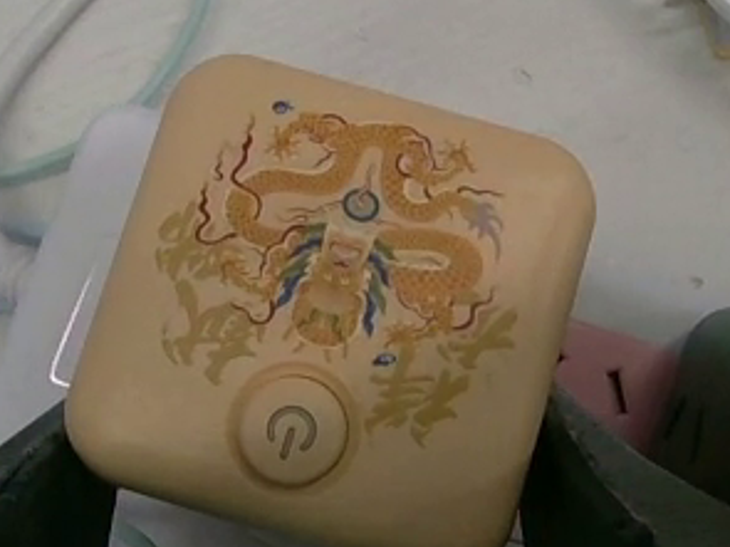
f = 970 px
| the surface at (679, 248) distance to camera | 23 cm. |
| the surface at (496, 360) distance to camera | 11 cm. |
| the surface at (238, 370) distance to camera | 11 cm. |
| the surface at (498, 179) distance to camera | 12 cm. |
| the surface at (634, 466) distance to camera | 11 cm. |
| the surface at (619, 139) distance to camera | 24 cm. |
